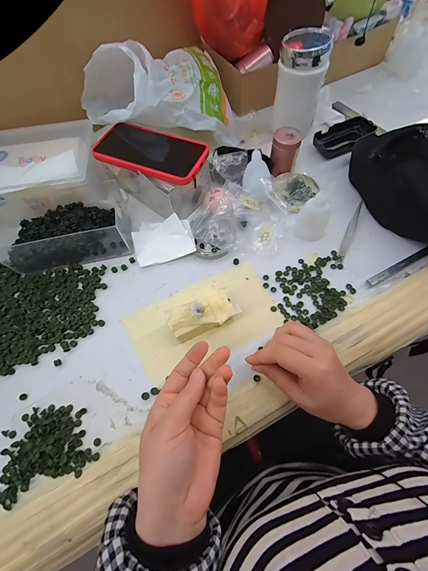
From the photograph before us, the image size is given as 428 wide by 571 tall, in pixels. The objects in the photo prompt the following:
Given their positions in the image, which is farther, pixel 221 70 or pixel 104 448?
pixel 221 70

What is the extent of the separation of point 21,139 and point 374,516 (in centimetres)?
62.3

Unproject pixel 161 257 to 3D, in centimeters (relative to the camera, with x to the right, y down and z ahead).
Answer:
(-8.0, -4.3, 40.2)

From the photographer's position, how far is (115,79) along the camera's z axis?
1.623 feet

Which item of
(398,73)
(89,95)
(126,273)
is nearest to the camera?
(126,273)

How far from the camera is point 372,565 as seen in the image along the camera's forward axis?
0.532 feet

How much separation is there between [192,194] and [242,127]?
0.722 feet

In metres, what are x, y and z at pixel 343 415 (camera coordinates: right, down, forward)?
(0.135, 0.136, 0.276)

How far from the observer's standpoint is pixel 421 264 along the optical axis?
1.221ft

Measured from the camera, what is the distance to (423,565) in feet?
0.52

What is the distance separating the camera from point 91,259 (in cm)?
40.9

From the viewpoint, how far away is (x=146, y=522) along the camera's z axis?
19.2cm

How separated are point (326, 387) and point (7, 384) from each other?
1.244ft

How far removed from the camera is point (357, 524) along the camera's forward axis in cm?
18.5

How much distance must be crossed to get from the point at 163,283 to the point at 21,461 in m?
0.26

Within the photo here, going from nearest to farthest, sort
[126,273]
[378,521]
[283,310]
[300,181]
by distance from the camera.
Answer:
[378,521]
[283,310]
[126,273]
[300,181]

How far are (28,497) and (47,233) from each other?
31.6cm

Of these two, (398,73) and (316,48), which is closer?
(316,48)

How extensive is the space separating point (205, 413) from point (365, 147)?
45.3 cm

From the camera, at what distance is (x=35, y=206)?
1.360 feet

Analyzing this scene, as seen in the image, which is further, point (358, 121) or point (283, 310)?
point (358, 121)

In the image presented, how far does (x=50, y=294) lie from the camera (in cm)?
38.2

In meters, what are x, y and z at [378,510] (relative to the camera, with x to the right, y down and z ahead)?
(0.120, 0.164, 0.192)
